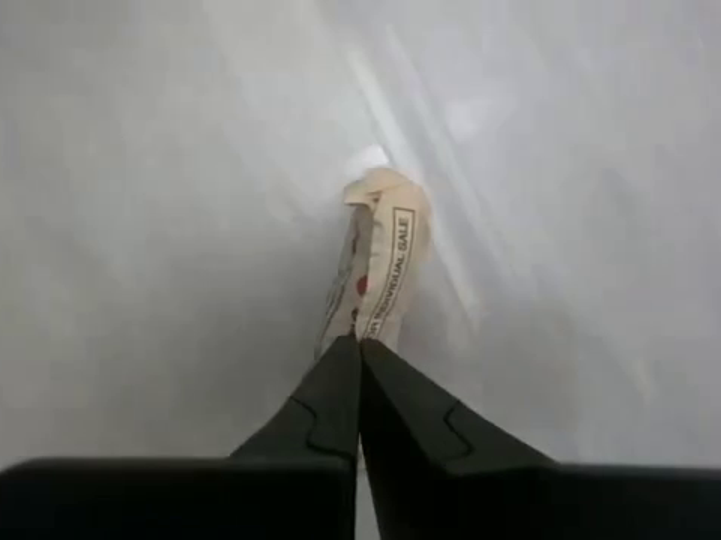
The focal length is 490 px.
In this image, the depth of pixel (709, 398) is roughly 13.6 centimeters.
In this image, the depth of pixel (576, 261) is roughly 13.5 centimeters.
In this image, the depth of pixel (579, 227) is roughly 13.5 centimeters.
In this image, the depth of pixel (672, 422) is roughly 13.6 centimeters.
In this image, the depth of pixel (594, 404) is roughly 13.6 centimeters.
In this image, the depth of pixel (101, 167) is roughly 13.2 centimeters.
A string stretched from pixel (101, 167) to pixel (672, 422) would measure 17.0 centimeters.
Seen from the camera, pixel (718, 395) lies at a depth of 13.6 centimeters.
